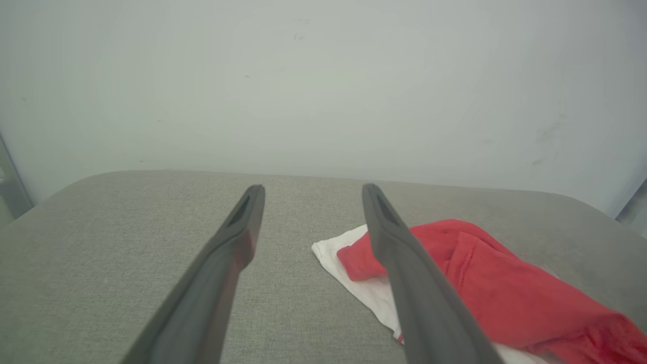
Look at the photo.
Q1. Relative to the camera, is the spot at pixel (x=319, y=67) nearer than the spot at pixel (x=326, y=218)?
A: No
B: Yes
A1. A

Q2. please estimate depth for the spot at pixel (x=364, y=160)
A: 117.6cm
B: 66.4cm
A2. B

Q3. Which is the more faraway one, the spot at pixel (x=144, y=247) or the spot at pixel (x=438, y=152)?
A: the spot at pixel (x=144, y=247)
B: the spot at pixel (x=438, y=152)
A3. B

